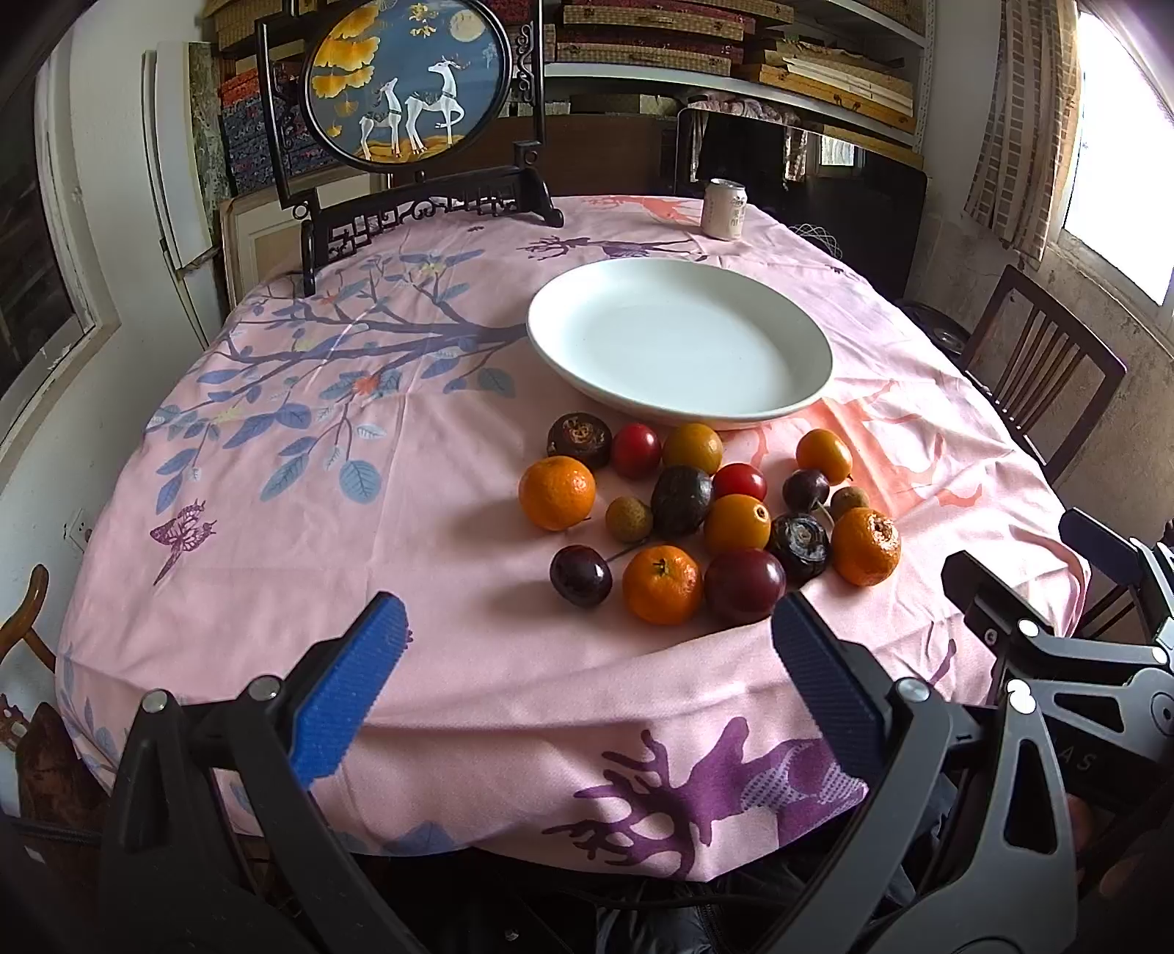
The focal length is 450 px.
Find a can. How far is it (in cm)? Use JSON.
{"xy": [724, 208], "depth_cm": 56.6}
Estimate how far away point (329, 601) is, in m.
0.204
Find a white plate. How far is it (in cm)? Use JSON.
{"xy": [679, 340], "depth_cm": 37.3}
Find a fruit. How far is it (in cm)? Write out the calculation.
Pixel: (698, 511)
Edges: (681, 464), (681, 537)
Size in pixels = 537 − 464 = 73 px
Physical size ≈ 3.8 cm
Depth = focal length × physical size ÷ size in pixels = 450 × 3.8 ÷ 73 = 23.4 cm
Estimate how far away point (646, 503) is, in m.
0.260
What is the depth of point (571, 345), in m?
0.358
